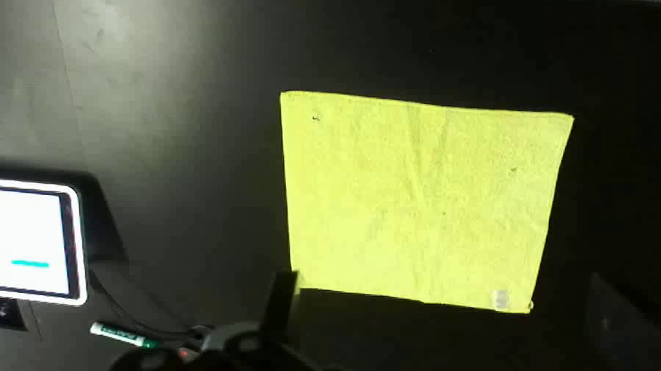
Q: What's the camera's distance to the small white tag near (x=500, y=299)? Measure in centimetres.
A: 80.6cm
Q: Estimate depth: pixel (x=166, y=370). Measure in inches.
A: 4.1in
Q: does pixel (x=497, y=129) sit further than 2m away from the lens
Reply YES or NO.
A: NO
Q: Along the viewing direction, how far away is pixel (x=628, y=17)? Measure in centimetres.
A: 59.4cm
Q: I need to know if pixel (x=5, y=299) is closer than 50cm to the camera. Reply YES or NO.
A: NO
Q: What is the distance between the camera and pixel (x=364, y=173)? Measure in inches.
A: 29.1in
